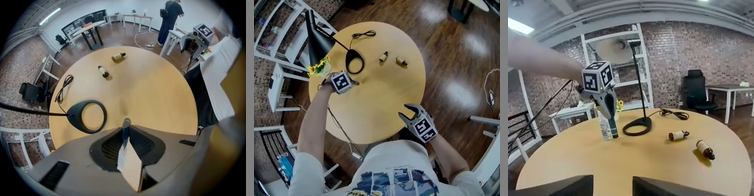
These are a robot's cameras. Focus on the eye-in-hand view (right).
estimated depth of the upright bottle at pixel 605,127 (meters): 0.46
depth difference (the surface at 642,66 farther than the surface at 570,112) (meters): 0.68
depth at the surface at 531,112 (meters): 2.29
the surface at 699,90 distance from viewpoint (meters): 2.20
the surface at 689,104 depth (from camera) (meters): 2.16
